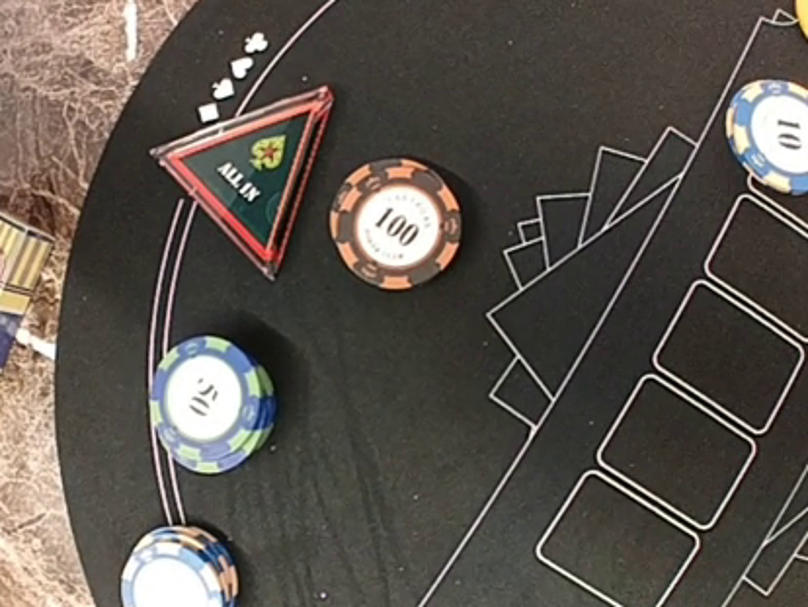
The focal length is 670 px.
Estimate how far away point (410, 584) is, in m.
0.210
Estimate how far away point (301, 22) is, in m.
0.228
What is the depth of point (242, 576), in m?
0.220
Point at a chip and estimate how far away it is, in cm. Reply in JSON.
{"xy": [395, 209], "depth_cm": 20.7}
